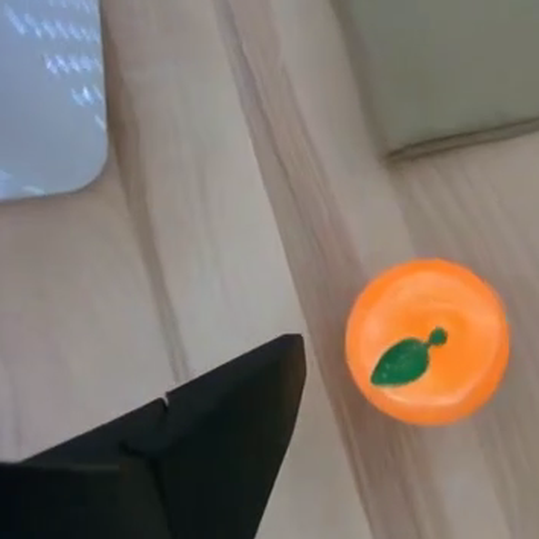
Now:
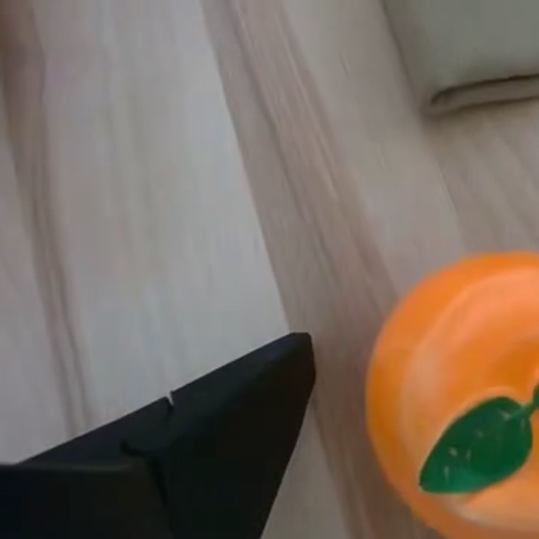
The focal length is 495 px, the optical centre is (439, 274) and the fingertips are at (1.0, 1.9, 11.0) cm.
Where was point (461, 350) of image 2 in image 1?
[390, 315]
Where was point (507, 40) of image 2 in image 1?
[440, 111]
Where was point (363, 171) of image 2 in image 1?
[345, 198]
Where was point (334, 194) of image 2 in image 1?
[326, 213]
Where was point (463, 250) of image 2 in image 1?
[411, 248]
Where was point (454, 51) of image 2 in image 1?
[400, 125]
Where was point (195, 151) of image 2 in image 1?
[237, 189]
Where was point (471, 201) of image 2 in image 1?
[416, 217]
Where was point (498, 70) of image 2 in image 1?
[432, 134]
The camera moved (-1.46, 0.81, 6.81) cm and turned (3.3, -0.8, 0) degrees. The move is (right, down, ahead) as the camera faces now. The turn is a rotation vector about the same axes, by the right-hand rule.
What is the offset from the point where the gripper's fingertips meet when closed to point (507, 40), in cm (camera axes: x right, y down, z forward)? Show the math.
Same point in image 1: (440, 111)
Lens distortion: small
Corrected for the turn = (440, 111) rotated by (-3.3, 0.8, 0) degrees = (447, 142)
Shift in y = 142 - 40 = 102 px
Pixels from centre = 142 - 274 = -132 px
Depth = (focal length * move down - pixels from centre * move ahead) / shift = (495 * 0.81 - (-132) * 6.81) / 102 = (400.95 - (-898.92)) / 102 = 1299.87 / 102 = 12.7 cm
Right of the camera = (x - centre x) * depth / focal length = (507 - 439) * 12.7 / 495 = 1.7 cm
Down from the camera = (y - centre y) * depth / focal length = (40 - 274) * 12.7 / 495 = -6.0 cm
Offset = (right, down, depth) - fingertips = (1.7, -6.0, 12.7) - (1.0, 1.9, 11.0) = (0.7, -7.9, 1.7) cm
Would closing now pinch that exact spot? no
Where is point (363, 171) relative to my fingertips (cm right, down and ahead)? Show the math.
Same point in image 1: (345, 198)
Lens distortion: small
Corrected for the turn = (345, 198) rotated by (-3.3, 0.8, 0) degrees = (353, 227)
Shift in y = 227 - 171 = 56 px
Pixels from centre = 227 - 274 = -47 px
Depth = (focal length * move down - pixels from centre * move ahead) / shift = (495 * 0.81 - (-47) * 6.81) / 56 = (400.95 - (-320.07)) / 56 = 721.02 / 56 = 12.9 cm
Right of the camera = (x - centre x) * depth / focal length = (363 - 439) * 12.9 / 495 = -2.0 cm
Down from the camera = (y - centre y) * depth / focal length = (171 - 274) * 12.9 / 495 = -2.7 cm
Offset = (right, down, depth) - fingertips = (-2.0, -2.7, 12.9) - (1.0, 1.9, 11.0) = (-3.0, -4.6, 1.9) cm
Would closing now pinch that exact spot? no
